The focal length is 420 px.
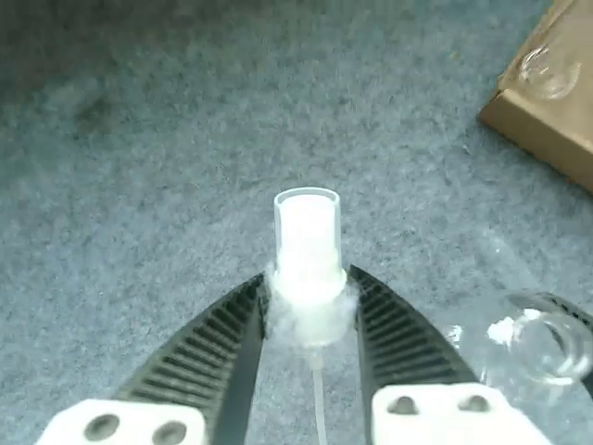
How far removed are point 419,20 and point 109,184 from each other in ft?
0.803

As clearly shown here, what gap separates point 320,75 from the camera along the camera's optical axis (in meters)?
0.294

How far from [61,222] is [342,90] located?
0.215m

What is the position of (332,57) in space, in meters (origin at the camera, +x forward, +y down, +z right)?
(0.294, -0.115, 0.025)

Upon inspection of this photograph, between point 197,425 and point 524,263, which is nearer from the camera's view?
point 197,425

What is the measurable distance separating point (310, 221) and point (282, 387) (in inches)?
7.69

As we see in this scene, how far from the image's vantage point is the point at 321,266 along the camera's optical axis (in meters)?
0.113

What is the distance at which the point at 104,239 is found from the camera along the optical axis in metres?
0.289

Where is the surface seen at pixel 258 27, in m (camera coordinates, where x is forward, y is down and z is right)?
(0.299, -0.139, -0.027)

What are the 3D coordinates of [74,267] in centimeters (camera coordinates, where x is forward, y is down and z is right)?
(28.7, 3.1, -15.2)

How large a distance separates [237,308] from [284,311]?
0.045ft

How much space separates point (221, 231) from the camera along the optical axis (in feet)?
0.936

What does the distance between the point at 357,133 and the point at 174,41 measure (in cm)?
14.7

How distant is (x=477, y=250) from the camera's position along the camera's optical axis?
0.276m

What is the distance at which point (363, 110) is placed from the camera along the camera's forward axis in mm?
290

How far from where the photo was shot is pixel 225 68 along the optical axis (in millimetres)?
297

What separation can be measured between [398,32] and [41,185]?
27.3cm

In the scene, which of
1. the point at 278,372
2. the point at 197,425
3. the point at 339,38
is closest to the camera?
the point at 197,425

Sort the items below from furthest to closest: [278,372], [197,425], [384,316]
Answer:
[278,372] > [384,316] > [197,425]

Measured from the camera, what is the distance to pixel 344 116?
11.42 inches

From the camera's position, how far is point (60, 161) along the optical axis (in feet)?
0.973

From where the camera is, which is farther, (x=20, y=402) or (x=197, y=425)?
(x=20, y=402)

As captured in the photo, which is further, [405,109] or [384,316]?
[405,109]
